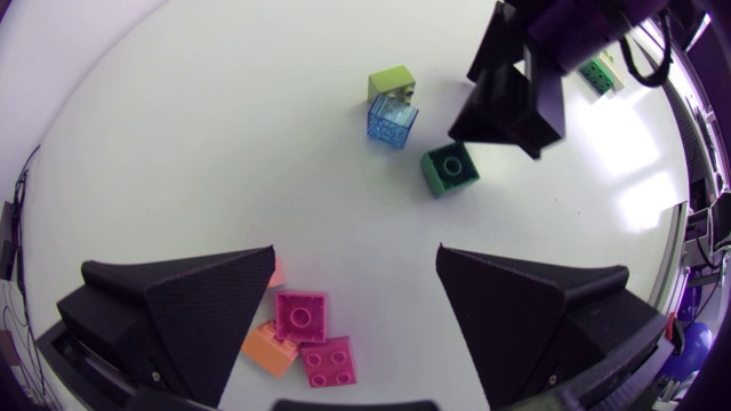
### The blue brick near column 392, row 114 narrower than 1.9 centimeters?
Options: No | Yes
No

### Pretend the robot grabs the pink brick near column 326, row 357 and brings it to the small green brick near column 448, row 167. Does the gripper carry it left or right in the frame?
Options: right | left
right

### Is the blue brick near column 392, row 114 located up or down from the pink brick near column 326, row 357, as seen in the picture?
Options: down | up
up

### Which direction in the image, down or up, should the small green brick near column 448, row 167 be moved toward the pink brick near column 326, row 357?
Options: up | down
down

